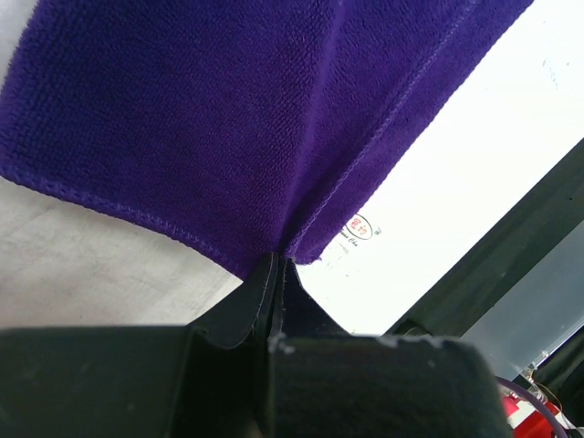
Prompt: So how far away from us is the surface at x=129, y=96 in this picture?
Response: 4.4 in

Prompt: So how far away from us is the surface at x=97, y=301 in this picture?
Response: 6.2 in

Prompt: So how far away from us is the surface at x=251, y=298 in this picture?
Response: 3.8 in

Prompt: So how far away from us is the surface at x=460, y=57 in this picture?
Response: 6.3 in

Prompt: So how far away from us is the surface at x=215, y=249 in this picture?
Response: 6.0 in

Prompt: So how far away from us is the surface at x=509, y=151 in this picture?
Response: 9.4 in

